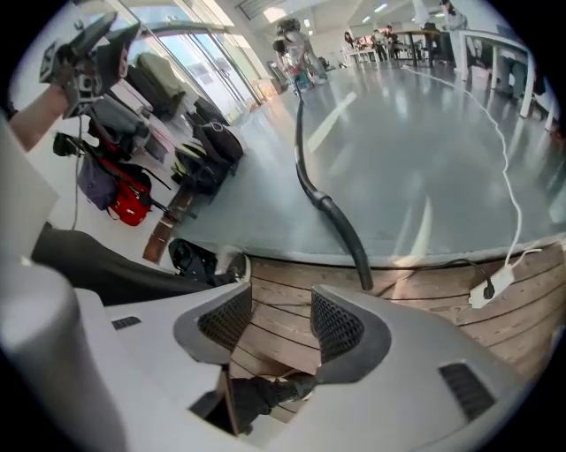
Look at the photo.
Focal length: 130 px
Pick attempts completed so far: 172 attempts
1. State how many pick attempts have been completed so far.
172 attempts
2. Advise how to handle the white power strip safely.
Grip its casing, not the cord, and keep it dry.
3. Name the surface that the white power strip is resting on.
Wooden boards
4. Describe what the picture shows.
A fisheye view from a gripper shows a bright room with a shiny grey floor, a black hose, a white power strip on wooden boards, bags and coats hanging at the left, and people near tables in the background.
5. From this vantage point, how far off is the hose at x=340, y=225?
Around 321 millimetres
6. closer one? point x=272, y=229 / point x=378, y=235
Point x=378, y=235
